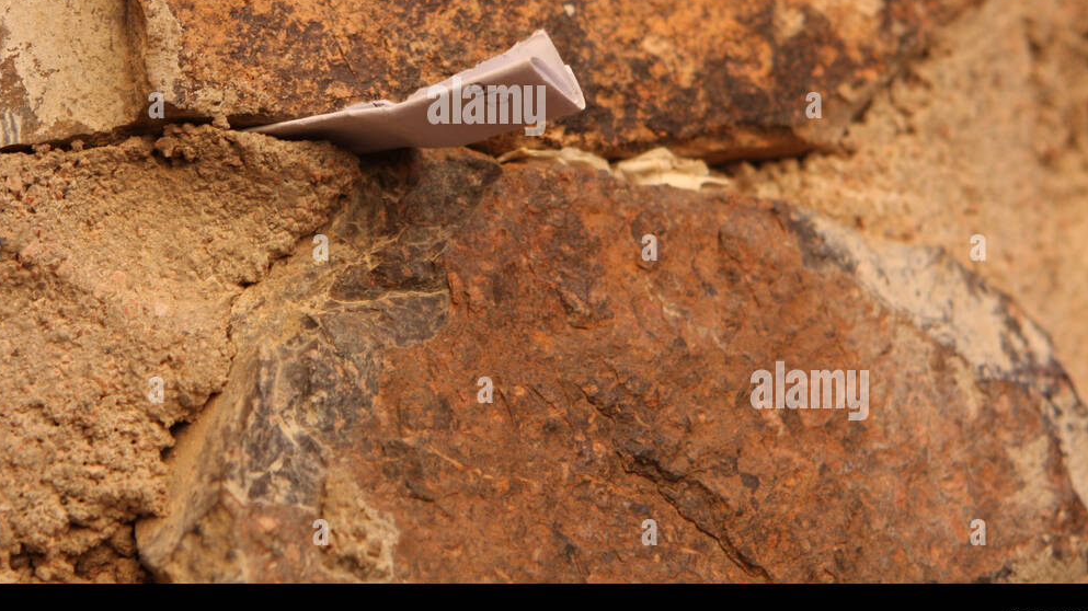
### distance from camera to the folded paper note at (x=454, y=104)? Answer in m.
It's about 0.272 meters away.

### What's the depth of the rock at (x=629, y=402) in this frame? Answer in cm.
Roughly 28.6 centimeters.

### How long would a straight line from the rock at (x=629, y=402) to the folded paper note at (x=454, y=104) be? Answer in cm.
I get 5.7 centimeters.

